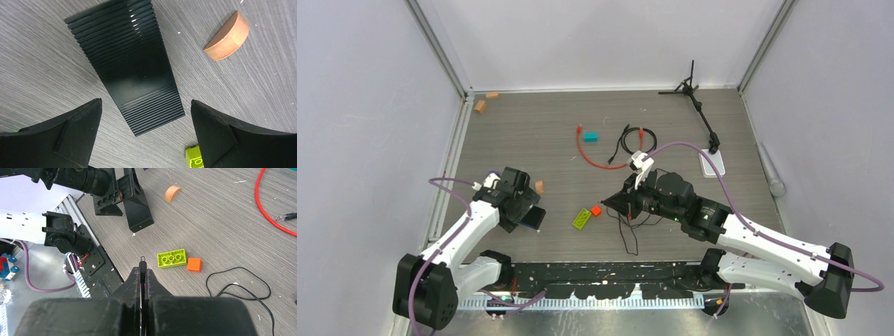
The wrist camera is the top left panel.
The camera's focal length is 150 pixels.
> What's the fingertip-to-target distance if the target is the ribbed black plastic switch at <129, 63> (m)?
0.043
